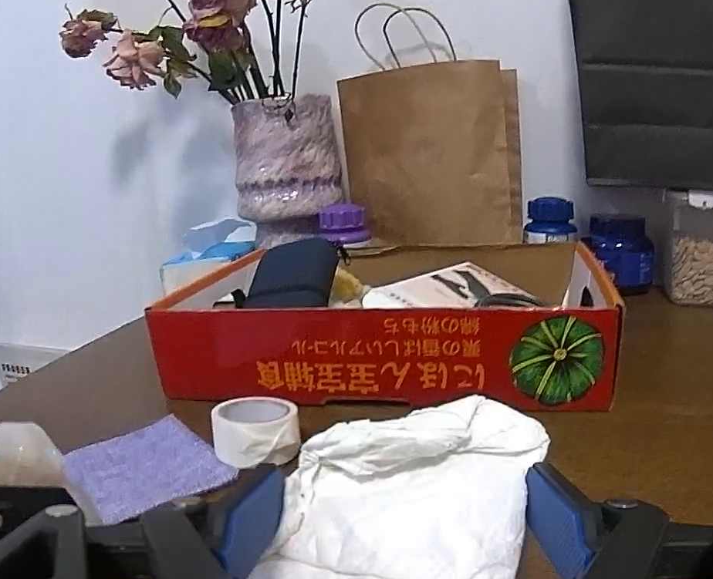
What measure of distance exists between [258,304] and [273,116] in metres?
0.30

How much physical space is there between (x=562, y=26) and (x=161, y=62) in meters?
0.47

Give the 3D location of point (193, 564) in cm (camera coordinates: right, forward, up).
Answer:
(-2.3, 7.1, -3.7)

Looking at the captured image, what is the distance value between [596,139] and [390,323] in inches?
12.82

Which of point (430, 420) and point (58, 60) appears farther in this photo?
point (58, 60)

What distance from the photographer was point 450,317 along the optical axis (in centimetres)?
34.1

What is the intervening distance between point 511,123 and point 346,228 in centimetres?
22.3

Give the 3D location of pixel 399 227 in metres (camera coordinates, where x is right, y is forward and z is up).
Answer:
(0.049, 0.670, 0.072)

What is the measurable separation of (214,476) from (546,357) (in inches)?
8.14

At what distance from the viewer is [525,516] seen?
130 mm

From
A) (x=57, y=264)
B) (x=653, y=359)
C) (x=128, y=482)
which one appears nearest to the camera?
(x=128, y=482)

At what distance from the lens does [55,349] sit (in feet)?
3.57

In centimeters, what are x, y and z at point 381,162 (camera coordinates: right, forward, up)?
(2.8, 66.8, 15.1)

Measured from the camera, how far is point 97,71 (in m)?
0.88

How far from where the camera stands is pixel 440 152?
0.63 meters

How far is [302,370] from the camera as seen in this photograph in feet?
1.24

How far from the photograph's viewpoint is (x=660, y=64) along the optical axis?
0.48m

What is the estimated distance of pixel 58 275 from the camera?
1032mm

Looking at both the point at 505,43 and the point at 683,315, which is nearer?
the point at 683,315

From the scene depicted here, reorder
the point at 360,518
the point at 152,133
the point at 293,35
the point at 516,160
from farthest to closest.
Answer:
1. the point at 152,133
2. the point at 293,35
3. the point at 516,160
4. the point at 360,518

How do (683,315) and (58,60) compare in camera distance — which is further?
(58,60)

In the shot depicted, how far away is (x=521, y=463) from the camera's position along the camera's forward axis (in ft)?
0.46

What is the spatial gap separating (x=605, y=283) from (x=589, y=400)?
0.281ft
